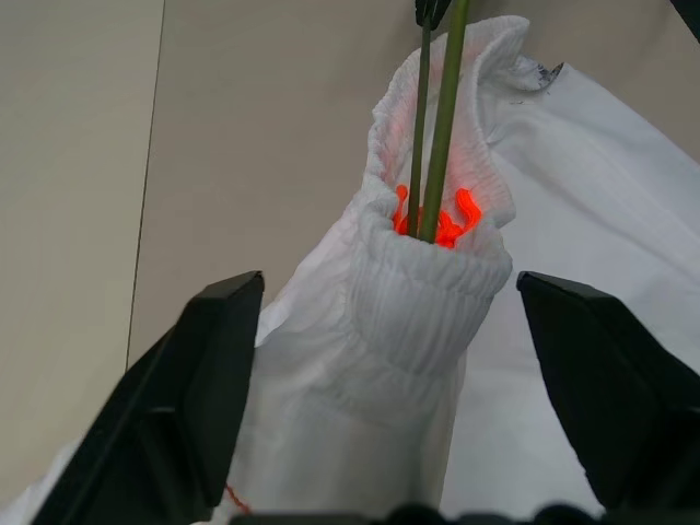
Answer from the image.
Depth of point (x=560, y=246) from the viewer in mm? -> about 217 mm
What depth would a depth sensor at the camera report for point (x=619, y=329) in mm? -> about 72 mm
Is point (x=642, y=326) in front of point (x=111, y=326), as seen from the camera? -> yes
